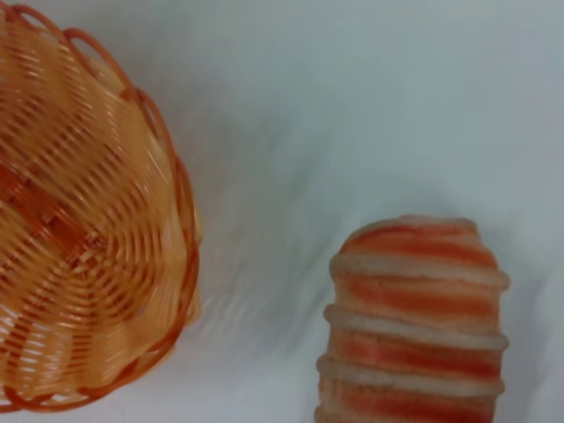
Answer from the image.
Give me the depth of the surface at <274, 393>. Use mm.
213mm
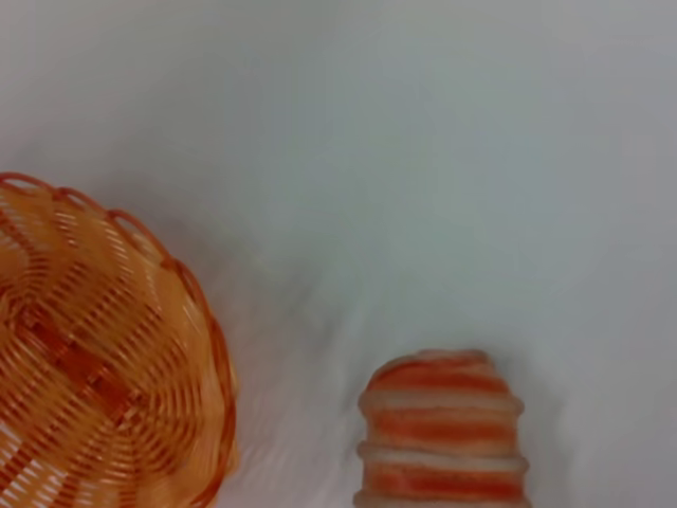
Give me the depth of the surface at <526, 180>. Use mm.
291mm
